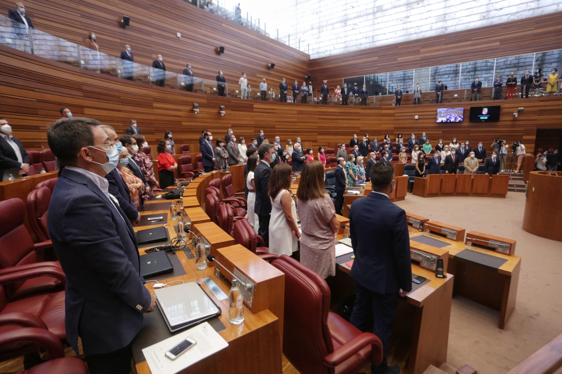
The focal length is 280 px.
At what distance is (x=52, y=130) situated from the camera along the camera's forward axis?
3.64 feet

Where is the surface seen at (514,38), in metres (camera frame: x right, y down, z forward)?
(9.95, -6.35, 11.98)

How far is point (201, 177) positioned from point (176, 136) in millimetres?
4226

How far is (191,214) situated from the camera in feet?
8.28

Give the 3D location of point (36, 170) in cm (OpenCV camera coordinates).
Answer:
(-423, -28, 486)

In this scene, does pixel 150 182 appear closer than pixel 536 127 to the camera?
Yes

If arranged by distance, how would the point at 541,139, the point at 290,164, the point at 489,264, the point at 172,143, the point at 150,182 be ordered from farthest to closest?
the point at 541,139, the point at 290,164, the point at 172,143, the point at 150,182, the point at 489,264

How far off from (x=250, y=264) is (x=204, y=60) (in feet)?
38.6

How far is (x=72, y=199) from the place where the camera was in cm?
102

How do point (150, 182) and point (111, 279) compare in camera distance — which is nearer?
point (111, 279)

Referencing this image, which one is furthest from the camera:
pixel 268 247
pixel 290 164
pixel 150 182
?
pixel 290 164

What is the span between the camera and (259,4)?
1706cm

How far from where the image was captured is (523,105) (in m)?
11.5

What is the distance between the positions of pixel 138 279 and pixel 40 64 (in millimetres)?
6550

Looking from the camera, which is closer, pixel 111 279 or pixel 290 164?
pixel 111 279

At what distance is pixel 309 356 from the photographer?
1422 millimetres

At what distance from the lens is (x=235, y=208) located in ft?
14.4

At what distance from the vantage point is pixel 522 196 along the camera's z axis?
8.52 m

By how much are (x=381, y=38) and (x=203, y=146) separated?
43.3 feet

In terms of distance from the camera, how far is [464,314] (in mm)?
2830

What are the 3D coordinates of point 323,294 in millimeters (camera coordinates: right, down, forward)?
(203, 509, 1327)

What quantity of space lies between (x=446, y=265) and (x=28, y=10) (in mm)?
10531

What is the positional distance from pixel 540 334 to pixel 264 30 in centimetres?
1537
